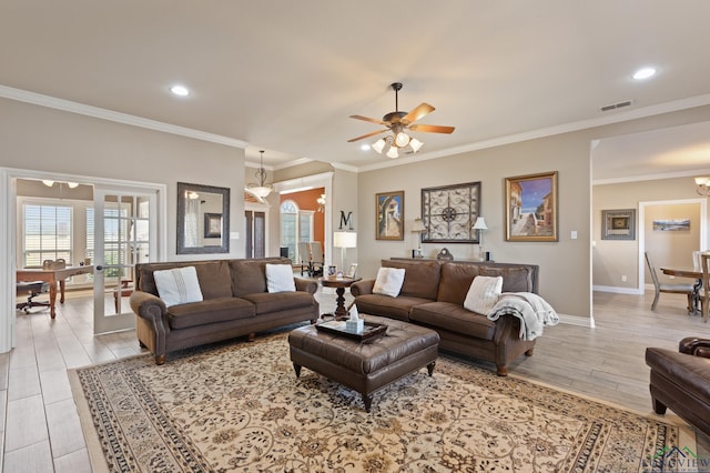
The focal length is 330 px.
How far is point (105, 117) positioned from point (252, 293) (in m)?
2.97

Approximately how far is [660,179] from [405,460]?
29.3ft

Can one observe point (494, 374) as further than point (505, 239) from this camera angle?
No

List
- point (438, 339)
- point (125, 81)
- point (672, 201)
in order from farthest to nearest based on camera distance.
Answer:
point (672, 201) → point (125, 81) → point (438, 339)

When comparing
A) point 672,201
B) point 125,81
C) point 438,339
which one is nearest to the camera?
point 438,339

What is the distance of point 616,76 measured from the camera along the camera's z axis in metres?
3.28

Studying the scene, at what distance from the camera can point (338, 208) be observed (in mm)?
7191

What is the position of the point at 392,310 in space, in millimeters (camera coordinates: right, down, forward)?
(441, 875, 3859)

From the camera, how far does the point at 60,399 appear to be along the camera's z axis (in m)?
2.52

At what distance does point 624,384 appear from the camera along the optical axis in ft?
9.11

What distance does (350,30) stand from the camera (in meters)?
2.57

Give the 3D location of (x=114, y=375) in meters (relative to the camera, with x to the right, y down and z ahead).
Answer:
(-2.16, 1.25, 2.93)

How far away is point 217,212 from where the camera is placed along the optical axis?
531 cm

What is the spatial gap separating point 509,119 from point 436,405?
3.87m

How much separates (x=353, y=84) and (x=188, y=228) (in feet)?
10.9

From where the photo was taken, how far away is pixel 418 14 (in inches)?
93.9

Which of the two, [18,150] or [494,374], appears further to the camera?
[18,150]

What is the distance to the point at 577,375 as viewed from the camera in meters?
2.96

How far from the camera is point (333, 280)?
4688mm

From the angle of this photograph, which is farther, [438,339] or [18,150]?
[18,150]

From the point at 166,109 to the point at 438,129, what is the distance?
340 centimetres

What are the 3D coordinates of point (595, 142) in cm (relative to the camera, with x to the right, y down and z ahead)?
(338, -132, 457)

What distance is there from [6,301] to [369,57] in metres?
4.66
